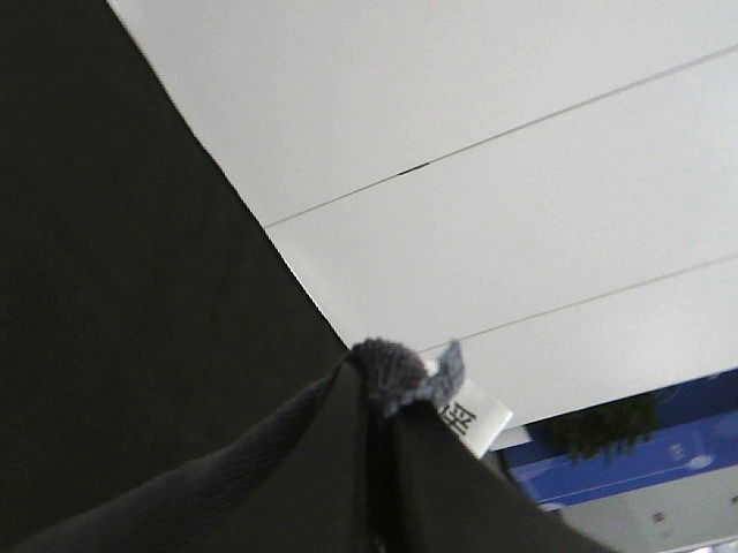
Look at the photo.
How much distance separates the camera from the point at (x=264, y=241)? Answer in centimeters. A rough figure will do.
86 cm

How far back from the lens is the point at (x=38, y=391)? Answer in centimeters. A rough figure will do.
42 cm

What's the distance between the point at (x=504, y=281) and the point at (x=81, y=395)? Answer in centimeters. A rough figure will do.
71 cm

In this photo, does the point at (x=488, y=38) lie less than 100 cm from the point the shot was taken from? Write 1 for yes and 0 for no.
1

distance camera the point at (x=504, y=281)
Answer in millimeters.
984 mm

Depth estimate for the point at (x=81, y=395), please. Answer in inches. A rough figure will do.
18 in

